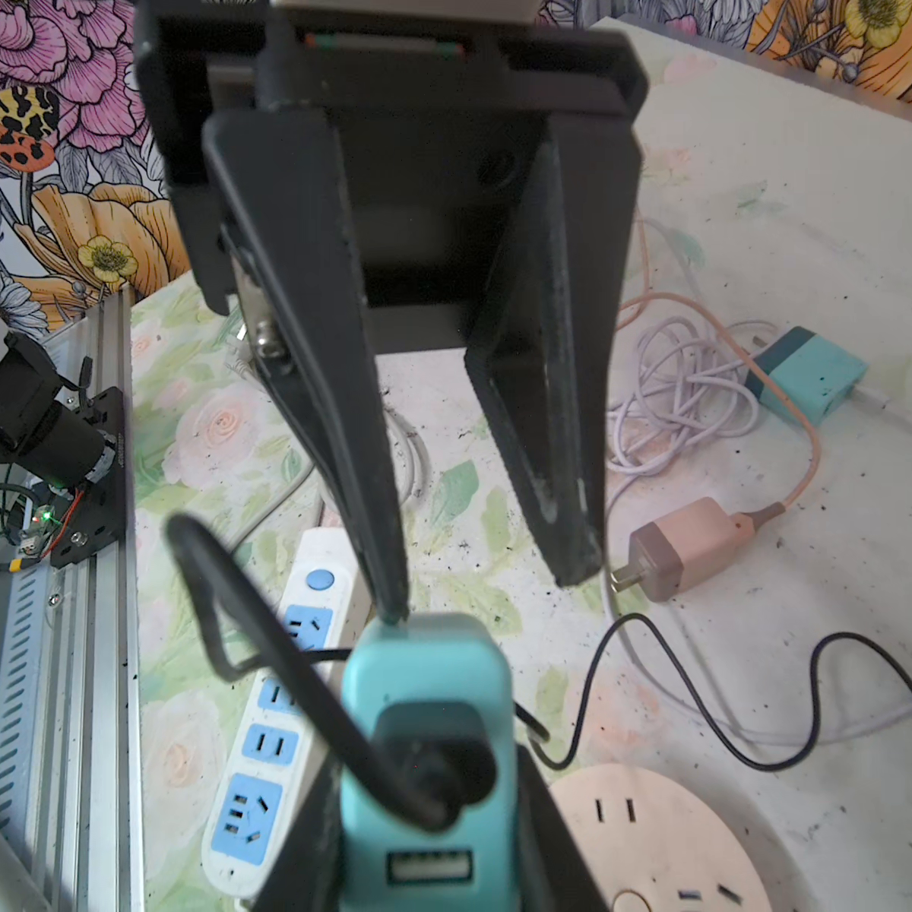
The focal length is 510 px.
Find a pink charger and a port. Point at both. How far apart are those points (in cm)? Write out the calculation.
Pink charger: pixel (688, 549), depth: about 25.0 cm
Port: pixel (429, 869), depth: about 7.0 cm
Offset across the image: about 12.9 cm
Depth offset = 25.0 - 7.0 = 18.0 cm
Distance = sqrt(offset across the image^2 + depth offset^2) = sqrt(12.9^2 + 18.0^2) = 22.1 cm
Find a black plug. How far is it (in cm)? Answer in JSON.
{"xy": [444, 770], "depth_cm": 6.7}
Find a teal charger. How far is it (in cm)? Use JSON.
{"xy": [429, 679], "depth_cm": 7.4}
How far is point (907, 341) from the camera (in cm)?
31.1
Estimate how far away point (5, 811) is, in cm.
35.0
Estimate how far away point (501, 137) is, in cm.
9.7
